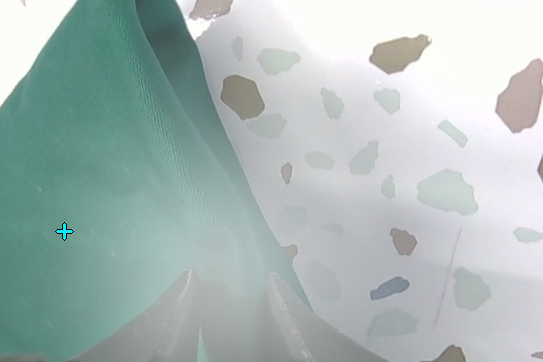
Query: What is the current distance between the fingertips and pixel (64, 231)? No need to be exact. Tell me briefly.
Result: My estimate: 3 inches.
